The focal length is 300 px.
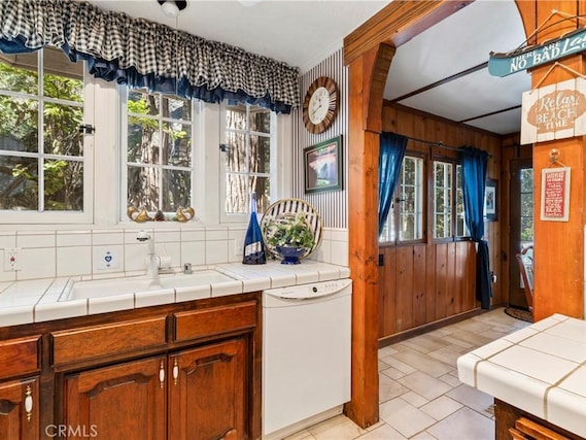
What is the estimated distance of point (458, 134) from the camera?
3.78 metres

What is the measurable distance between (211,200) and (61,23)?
1.25 m

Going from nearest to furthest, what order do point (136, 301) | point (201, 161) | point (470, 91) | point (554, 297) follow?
point (554, 297)
point (136, 301)
point (201, 161)
point (470, 91)

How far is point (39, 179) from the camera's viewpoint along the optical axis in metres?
1.66

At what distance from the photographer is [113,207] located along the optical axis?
1.82 m

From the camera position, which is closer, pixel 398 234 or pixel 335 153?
pixel 335 153

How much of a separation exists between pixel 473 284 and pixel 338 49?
135 inches

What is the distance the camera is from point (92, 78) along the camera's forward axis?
176 centimetres

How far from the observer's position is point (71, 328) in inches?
46.6

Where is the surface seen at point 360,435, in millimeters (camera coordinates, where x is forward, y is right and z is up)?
(1775, 396, -1262)

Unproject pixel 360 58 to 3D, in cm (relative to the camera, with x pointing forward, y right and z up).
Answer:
(187, 42, 100)

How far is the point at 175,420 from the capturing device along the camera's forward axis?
1.39 metres

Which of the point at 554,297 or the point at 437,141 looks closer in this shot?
the point at 554,297

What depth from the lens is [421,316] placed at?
3384mm

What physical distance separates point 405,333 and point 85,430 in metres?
2.87

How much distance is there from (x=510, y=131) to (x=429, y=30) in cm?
304

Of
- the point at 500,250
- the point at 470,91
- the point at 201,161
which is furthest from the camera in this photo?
the point at 500,250

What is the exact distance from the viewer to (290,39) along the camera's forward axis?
6.57 ft

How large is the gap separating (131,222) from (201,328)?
34.7 inches

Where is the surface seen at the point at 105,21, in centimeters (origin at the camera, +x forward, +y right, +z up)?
(166, -106, 112)

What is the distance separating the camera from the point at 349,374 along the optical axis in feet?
6.26

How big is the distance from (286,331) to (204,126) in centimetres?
149

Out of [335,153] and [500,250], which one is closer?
[335,153]
